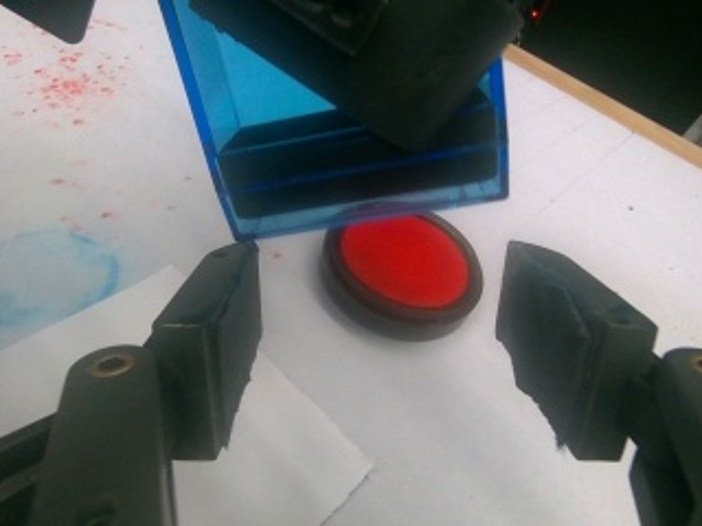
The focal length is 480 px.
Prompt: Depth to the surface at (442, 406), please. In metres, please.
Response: approx. 0.169 metres

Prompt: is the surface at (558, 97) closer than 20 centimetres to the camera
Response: no

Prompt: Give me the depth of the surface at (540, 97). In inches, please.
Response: approx. 14.6 inches

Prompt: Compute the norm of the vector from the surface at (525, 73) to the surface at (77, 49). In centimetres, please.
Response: approx. 33.1 centimetres

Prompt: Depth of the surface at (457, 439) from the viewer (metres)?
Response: approx. 0.162 metres

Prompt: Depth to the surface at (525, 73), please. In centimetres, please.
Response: approx. 39.9 centimetres

